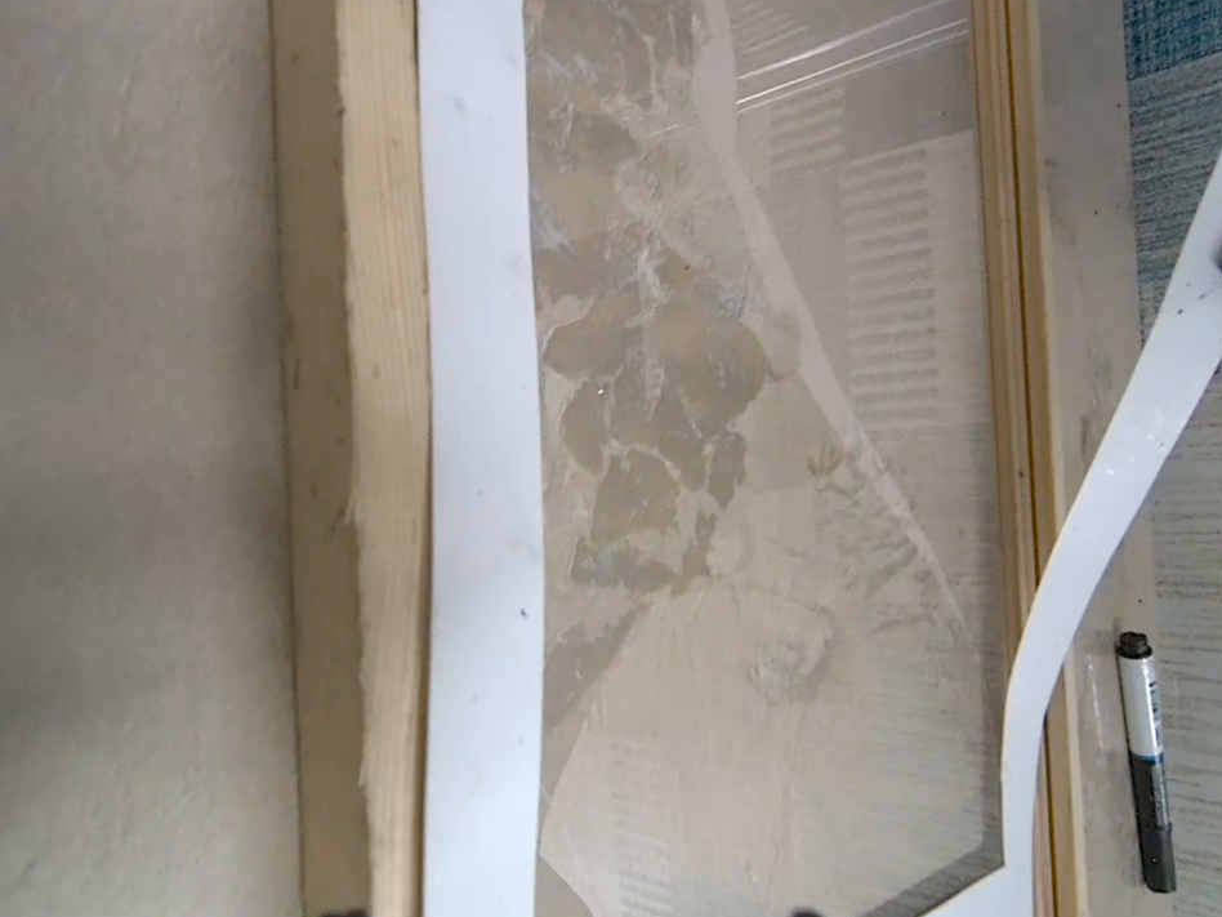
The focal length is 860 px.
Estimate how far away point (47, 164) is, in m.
0.12
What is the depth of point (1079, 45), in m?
0.48
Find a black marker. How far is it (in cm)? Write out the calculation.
Position in the image: (1138, 677)
Edge pixels: (1133, 632), (1163, 892)
Size in pixels = √((1163 - 1133)² + (892 - 632)²) = 262 px
Actual size ≈ 14.9 cm
Depth = focal length · actual size / size in pixels = 860 · 14.9 / 262 = 48.9 cm
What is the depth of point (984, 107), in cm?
36.6
